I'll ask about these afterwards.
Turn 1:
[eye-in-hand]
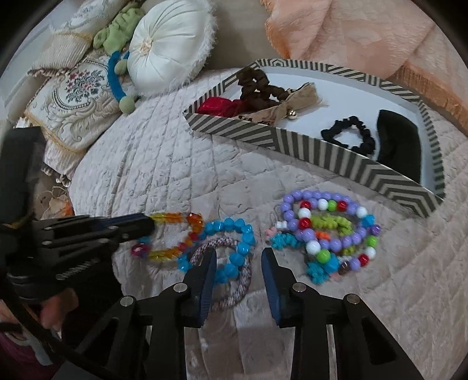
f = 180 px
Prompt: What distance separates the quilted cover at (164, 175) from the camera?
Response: Depth: 222 millimeters.

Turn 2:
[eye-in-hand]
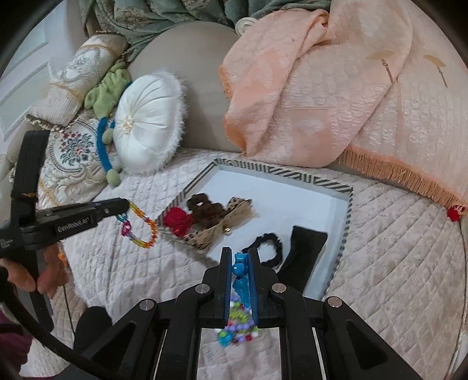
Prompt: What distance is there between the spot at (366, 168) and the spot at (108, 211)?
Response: I get 456 millimeters.

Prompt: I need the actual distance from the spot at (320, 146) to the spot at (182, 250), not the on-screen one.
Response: Around 355 millimeters.

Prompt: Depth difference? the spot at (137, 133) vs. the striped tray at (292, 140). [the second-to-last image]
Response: Estimated 179 millimeters.

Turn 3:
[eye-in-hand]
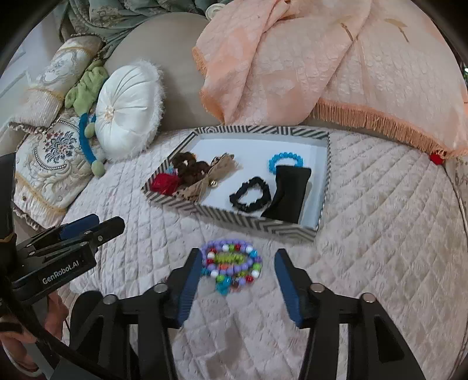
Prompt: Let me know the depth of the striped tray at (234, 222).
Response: Depth: 261 millimeters.

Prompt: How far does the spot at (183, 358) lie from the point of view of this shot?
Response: Somewhere near 157 millimeters.

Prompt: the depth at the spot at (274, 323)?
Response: It's about 167 millimeters away.

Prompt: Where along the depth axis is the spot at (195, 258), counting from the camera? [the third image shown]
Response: Roughly 105 millimeters.

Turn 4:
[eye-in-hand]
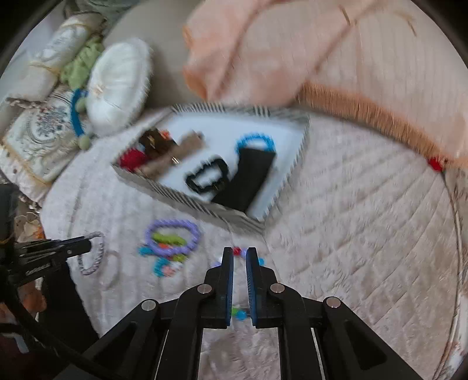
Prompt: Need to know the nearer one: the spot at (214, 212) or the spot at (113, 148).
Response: The spot at (214, 212) is the nearer one.

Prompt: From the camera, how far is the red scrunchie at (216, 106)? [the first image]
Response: Roughly 224 millimeters.

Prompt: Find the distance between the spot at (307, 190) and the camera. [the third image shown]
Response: 272 millimeters.

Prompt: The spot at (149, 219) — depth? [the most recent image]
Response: Maybe 247 millimeters.

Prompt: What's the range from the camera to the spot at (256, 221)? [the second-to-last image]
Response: Estimated at 229 millimeters.

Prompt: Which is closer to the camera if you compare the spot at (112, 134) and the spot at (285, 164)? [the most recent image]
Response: The spot at (285, 164) is nearer the lens.

